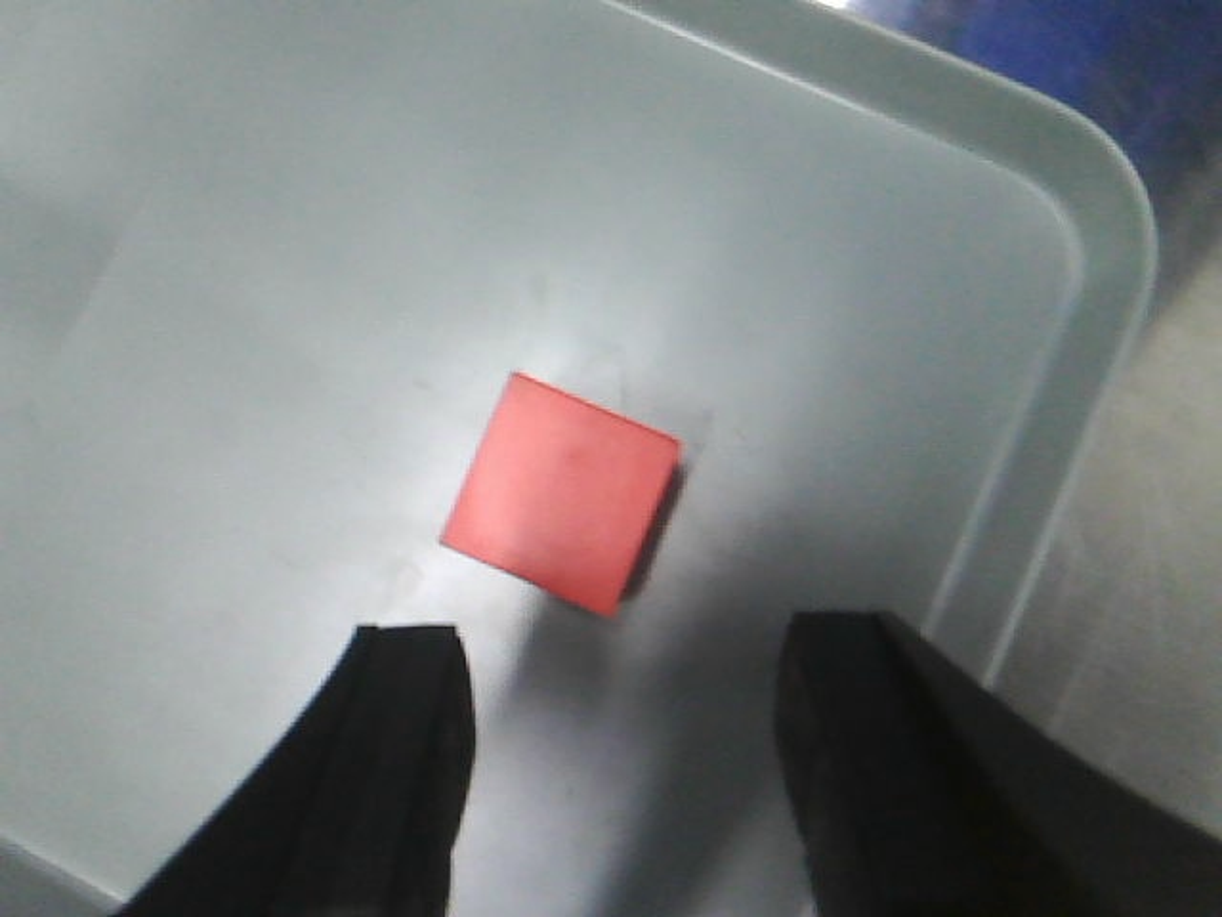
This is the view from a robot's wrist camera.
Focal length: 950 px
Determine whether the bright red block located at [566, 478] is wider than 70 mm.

No.

